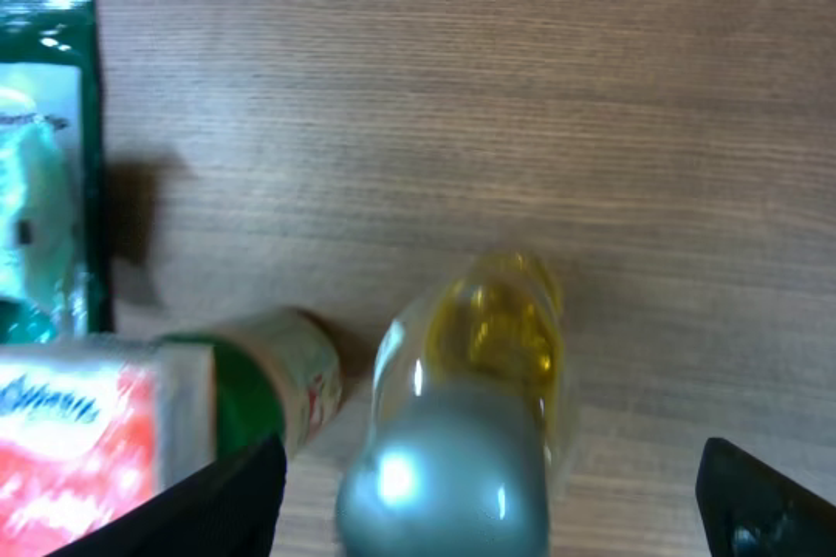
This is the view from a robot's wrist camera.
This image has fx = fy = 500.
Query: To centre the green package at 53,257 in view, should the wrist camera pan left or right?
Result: Left
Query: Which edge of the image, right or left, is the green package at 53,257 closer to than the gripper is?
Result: Left
